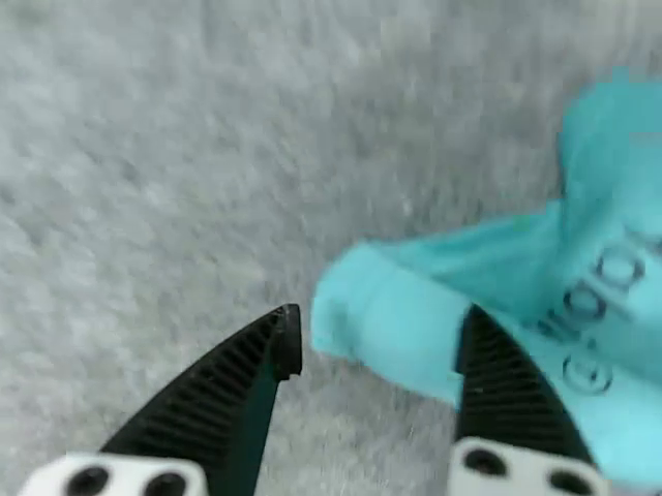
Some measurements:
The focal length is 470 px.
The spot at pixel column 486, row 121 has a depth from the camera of 18.7 cm.
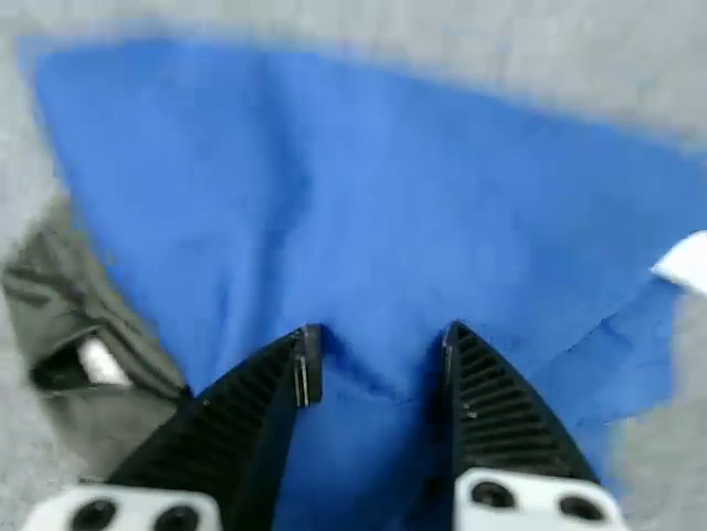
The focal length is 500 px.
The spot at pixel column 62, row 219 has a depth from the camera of 17.1 cm.
